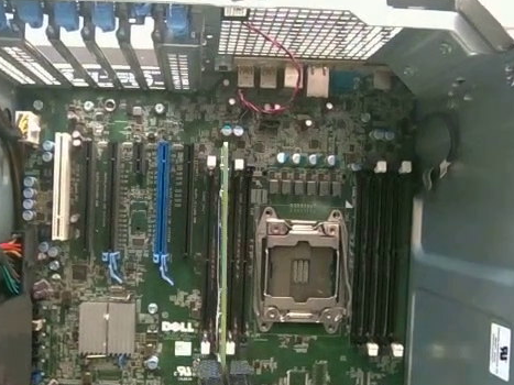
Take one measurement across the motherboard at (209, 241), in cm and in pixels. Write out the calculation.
Real span ~ 30.5 cm
Edges: (38, 237), (407, 247)
Span in pixels = sqrt((407 - 38)**2 + (247 - 237)**2) = 369 px
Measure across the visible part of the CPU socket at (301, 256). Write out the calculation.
Real span ~ 8.4 cm
Edges: (300, 323), (303, 220)
Span in pixels = sqrt((303 - 300)**2 + (323 - 220)**2) = 103 px
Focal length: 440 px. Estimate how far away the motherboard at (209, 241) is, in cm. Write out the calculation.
Depth = focal length * real span / span in pixels = 440 * 30.5 / 369 = 36.4 cm
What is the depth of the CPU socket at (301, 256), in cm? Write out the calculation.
Depth = focal length * real span / span in pixels = 440 * 8.4 / 103 = 35.9 cm
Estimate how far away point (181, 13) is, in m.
0.234
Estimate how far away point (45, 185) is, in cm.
35.6
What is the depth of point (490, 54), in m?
0.227
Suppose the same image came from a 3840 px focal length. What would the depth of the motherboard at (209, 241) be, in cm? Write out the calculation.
Depth = focal length * real span / span in pixels = 3840 * 30.5 / 369 = 317.4 cm
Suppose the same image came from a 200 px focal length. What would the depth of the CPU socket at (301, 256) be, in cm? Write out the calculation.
Depth = focal length * real span / span in pixels = 200 * 8.4 / 103 = 16.3 cm
